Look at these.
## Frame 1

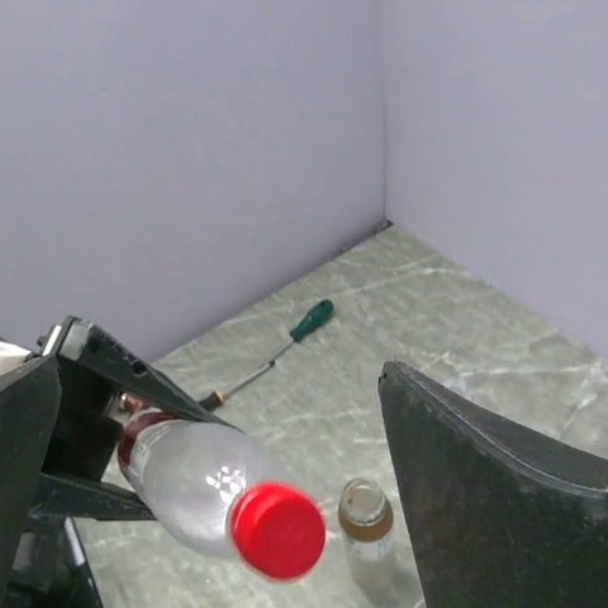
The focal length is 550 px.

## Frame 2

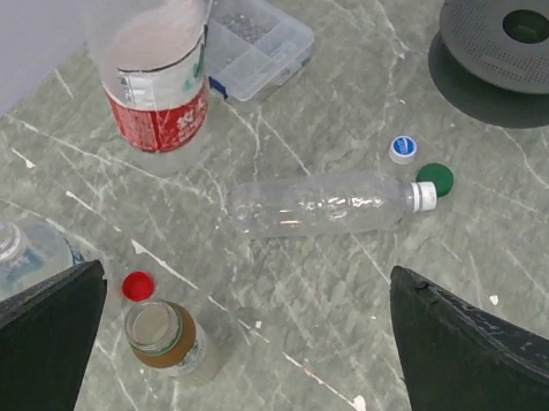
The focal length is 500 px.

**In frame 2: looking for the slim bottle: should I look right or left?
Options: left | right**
right

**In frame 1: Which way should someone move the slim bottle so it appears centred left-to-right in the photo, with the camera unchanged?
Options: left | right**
right

